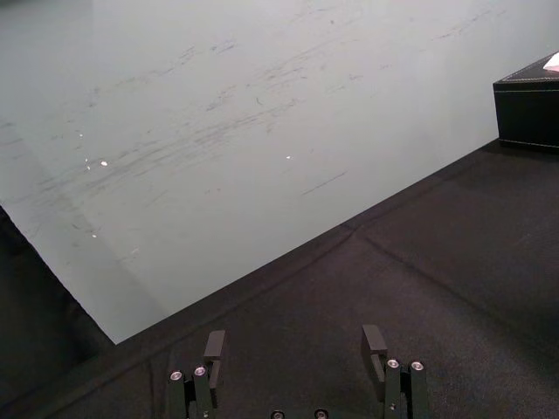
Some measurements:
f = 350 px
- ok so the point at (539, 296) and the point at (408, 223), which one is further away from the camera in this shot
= point at (408, 223)
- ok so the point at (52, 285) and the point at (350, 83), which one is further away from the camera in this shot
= point at (350, 83)
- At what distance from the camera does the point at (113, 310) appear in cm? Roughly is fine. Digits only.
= 67
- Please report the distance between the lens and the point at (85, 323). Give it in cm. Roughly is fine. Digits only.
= 60
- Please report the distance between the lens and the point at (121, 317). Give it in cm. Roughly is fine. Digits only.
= 68
